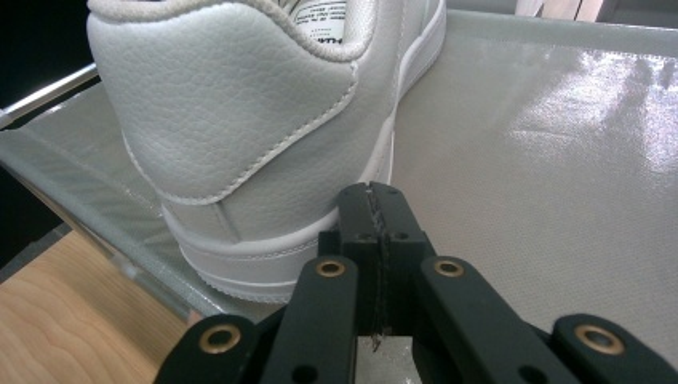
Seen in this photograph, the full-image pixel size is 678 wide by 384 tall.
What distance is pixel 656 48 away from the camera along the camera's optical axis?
0.639ft

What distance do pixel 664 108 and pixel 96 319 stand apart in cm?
46.7

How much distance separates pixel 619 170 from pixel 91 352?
42.3 cm

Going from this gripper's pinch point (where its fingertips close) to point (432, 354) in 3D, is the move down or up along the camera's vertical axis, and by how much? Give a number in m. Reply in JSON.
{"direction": "down", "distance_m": 0.026}

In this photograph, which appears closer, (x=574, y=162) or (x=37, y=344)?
(x=574, y=162)

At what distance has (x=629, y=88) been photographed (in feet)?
0.601

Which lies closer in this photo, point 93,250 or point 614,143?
point 614,143

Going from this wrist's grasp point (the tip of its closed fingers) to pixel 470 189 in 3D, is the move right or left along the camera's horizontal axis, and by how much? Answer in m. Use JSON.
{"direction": "right", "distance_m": 0.056}

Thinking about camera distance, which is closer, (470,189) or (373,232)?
(373,232)

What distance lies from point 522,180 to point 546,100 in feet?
0.189

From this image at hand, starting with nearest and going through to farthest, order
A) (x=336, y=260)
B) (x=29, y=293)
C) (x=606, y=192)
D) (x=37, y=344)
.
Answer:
(x=336, y=260)
(x=606, y=192)
(x=37, y=344)
(x=29, y=293)

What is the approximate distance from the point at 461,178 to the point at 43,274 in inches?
18.12

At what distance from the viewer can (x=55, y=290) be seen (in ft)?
1.220

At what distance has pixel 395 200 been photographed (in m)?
0.100

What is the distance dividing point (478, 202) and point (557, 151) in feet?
0.160

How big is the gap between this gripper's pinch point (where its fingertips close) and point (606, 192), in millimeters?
119

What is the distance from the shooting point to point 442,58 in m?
0.229

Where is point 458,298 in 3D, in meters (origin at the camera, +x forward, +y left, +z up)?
(0.062, -0.021, -0.019)

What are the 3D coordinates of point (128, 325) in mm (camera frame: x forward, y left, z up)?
(332, 201, -129)

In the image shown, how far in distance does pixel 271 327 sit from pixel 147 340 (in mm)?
324

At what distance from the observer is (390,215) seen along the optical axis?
9.0 centimetres

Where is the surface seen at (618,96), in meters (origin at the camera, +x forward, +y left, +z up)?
(0.182, -0.148, 0.050)

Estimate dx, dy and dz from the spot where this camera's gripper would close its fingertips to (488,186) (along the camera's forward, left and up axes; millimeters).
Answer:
(56, -64, 9)

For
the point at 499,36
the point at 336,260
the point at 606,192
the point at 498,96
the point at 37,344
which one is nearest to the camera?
the point at 336,260

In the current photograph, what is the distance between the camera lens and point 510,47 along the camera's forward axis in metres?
0.223

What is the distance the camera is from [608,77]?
0.191m

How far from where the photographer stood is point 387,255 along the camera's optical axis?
0.079 metres
